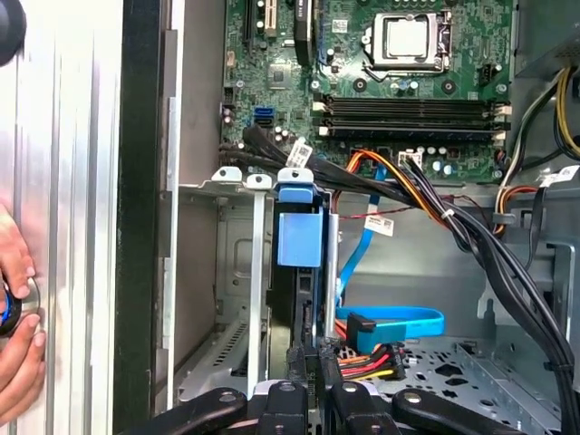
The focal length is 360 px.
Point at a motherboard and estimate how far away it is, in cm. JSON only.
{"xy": [400, 79], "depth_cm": 30.5}
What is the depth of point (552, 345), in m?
0.194
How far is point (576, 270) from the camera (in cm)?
21.2
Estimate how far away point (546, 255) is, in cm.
30.3
